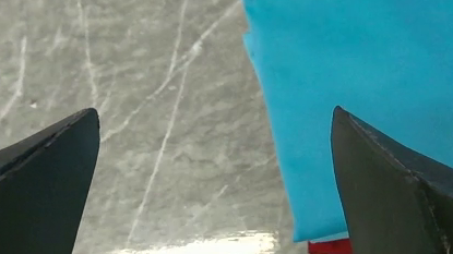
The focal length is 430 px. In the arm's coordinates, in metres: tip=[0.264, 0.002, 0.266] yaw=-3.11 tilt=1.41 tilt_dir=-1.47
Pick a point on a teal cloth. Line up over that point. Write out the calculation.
Teal cloth: at (429, 31)
Where the gripper would land: (306, 203)
Gap right in the picture ≈ 0.091 m
Gap up in the picture ≈ 0.102 m
Picture right, in the arm's axes = (cos(yaw), sin(yaw)) = (cos(-3.11), sin(-3.11)) = (-1.000, -0.032)
Picture up, in the arm's axes = (-sin(yaw), cos(yaw)) = (0.032, -1.000)
Move = gap right × picture right + gap up × picture up = 0.091 × (-1.000, -0.032) + 0.102 × (0.032, -1.000) = (-0.088, -0.105) m
Target = tip + move = (0.264, 0.002) + (-0.088, -0.105) = (0.176, -0.103) m
Length of the move = √((-0.088)² + (-0.105)²) = 0.137 m
Lined up before moving (within 0.02 m)? 0.137 ≥ 0.02, so no
